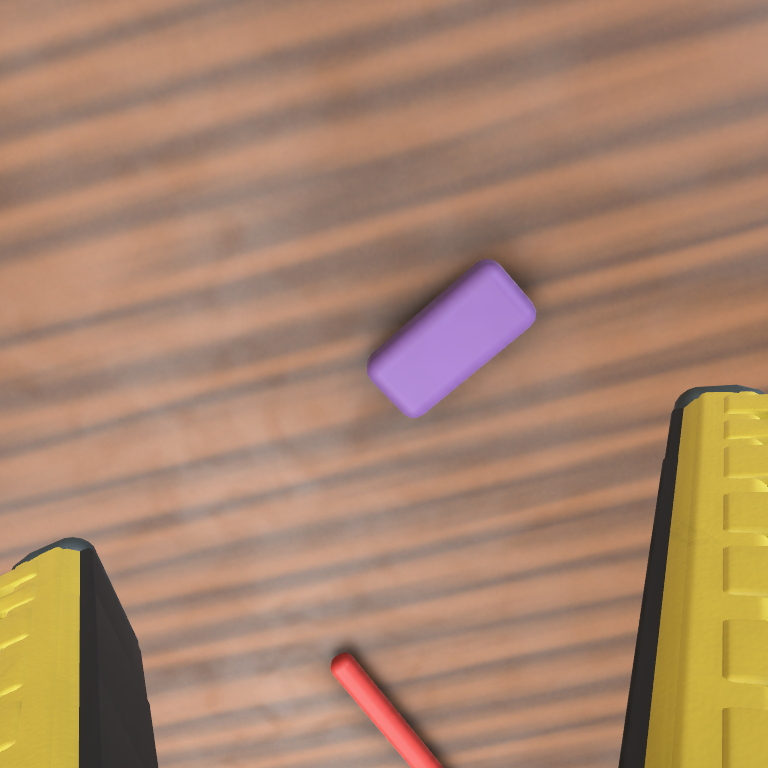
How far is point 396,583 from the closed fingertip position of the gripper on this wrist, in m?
0.194

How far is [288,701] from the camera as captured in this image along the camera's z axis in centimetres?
34.5

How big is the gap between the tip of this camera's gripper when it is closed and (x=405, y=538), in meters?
0.181

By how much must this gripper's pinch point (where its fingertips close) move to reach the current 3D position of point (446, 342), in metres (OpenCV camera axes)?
(0.022, -0.043, 0.127)

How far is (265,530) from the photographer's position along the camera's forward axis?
31.3 centimetres

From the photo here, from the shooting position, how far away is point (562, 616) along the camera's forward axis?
0.327m

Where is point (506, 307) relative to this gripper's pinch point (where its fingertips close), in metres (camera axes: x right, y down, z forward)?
(0.043, -0.055, 0.122)

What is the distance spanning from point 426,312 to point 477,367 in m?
0.028

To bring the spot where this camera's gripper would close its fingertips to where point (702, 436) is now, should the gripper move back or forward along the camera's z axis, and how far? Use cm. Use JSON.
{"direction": "back", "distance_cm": 2.8}

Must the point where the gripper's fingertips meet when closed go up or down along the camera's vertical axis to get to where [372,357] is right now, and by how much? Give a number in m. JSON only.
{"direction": "up", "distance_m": 0.038}

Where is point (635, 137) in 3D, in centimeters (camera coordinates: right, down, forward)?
(8.9, -8.7, 25.7)

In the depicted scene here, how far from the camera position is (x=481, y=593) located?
0.323m

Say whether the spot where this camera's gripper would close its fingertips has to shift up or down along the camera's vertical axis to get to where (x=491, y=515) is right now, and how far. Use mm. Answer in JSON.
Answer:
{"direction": "down", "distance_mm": 28}

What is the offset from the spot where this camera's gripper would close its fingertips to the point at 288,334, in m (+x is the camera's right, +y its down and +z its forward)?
(-0.038, -0.047, 0.145)

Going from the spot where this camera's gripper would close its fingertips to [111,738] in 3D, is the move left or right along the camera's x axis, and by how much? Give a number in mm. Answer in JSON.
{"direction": "left", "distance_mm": 35}

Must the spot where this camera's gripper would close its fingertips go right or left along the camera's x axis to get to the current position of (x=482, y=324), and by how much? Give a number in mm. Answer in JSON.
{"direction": "right", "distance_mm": 35}

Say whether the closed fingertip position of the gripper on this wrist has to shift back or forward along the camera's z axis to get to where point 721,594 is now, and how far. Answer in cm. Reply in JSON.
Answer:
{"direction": "back", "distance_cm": 5.9}

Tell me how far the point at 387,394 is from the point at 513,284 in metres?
0.061

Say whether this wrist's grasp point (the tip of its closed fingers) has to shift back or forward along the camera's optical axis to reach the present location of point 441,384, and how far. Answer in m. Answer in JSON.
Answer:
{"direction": "forward", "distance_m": 0.132}

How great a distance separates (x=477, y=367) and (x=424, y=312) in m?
0.028
